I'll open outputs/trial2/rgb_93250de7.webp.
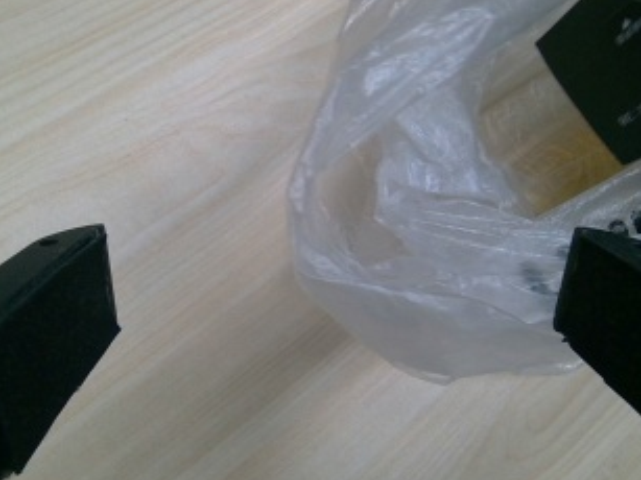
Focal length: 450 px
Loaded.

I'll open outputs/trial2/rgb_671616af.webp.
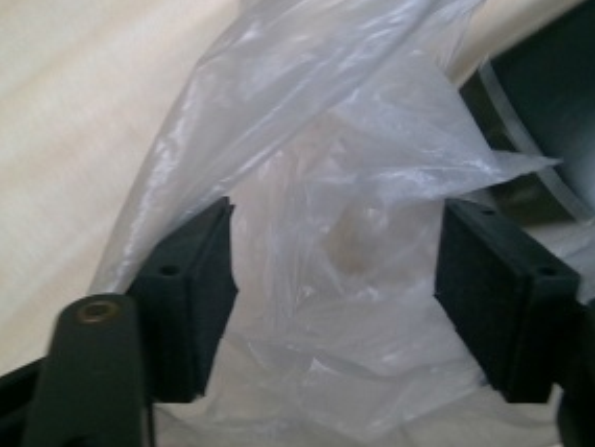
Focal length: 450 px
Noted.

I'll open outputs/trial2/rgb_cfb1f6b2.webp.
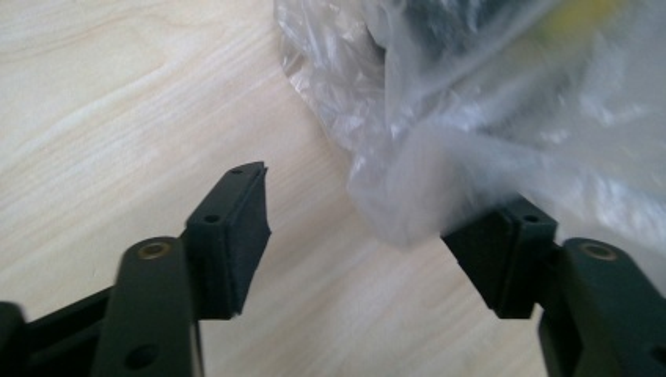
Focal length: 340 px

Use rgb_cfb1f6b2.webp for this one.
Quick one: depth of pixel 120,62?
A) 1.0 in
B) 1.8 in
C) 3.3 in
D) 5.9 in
D

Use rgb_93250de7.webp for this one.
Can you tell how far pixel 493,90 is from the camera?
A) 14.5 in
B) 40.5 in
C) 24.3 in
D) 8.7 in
D

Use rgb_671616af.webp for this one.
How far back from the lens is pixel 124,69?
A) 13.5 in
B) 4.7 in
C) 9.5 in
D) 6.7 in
D

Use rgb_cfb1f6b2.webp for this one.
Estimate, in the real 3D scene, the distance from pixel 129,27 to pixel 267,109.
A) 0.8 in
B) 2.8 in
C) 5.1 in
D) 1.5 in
B

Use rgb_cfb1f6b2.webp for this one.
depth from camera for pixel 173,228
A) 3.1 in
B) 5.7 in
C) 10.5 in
B

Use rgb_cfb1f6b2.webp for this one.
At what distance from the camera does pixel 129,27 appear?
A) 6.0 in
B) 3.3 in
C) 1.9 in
A

